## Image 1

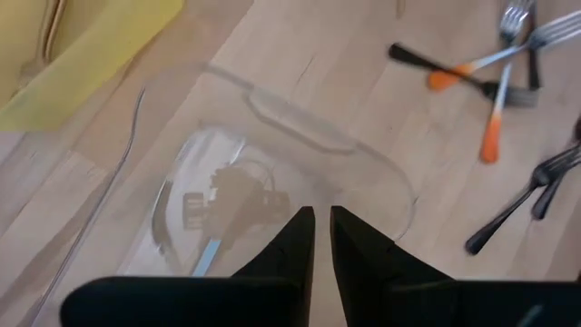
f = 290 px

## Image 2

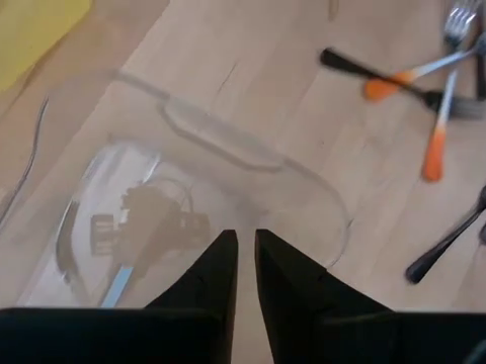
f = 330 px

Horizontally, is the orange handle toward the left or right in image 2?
Right
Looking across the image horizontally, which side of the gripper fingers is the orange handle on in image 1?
Right
